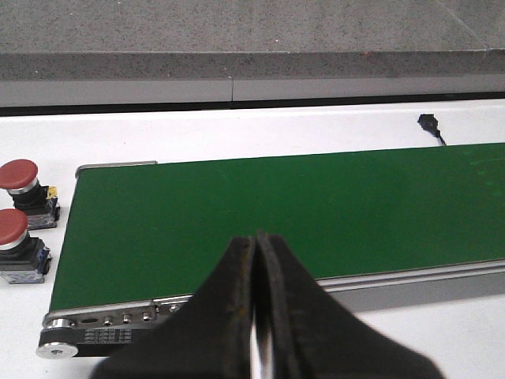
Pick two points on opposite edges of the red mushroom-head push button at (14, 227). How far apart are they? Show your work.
Physical size ≈ 3.3 cm
Opposite edges: (14, 209), (14, 246)
Size in pixels = 246 − 209 = 37 px
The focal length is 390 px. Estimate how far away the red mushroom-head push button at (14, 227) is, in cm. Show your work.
Depth = focal length × physical size ÷ size in pixels = 390 × 3.3 ÷ 37 = 34.8 cm
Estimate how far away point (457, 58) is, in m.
0.57
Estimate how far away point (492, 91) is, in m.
0.65
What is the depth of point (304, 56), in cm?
53.7
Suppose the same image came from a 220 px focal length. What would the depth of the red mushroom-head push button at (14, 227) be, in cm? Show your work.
Depth = focal length × physical size ÷ size in pixels = 220 × 3.3 ÷ 37 = 19.6 cm
